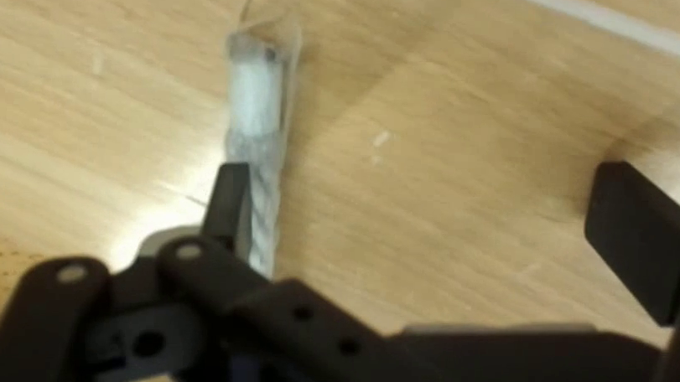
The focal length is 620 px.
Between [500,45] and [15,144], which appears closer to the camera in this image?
[500,45]

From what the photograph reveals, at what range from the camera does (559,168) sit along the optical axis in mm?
160

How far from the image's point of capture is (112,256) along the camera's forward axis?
208 mm

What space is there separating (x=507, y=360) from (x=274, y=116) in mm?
95

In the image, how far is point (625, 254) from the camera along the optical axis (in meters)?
0.146

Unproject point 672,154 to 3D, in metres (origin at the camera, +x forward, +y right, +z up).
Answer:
(0.152, 0.081, 0.009)

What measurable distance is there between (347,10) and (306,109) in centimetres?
2.9

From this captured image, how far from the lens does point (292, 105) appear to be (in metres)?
0.167

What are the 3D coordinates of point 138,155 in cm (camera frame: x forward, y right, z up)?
(18.6, -6.2, 1.1)

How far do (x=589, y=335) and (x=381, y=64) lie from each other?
0.086 meters

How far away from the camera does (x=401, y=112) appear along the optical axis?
0.162 metres

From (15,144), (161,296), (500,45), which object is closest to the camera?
(161,296)

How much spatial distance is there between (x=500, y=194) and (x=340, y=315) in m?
0.090

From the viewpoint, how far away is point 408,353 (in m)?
0.082

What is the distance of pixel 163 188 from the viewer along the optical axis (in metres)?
0.189

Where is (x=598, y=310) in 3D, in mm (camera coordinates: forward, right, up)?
(176, 72, -33)

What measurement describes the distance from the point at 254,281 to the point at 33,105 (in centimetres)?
12.2

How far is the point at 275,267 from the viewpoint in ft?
0.641

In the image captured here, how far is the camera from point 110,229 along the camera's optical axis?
202 millimetres

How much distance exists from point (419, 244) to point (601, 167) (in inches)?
2.07

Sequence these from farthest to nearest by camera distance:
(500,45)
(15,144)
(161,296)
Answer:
(15,144) > (500,45) > (161,296)

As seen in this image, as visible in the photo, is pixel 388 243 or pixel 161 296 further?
pixel 388 243

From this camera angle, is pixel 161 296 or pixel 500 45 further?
pixel 500 45
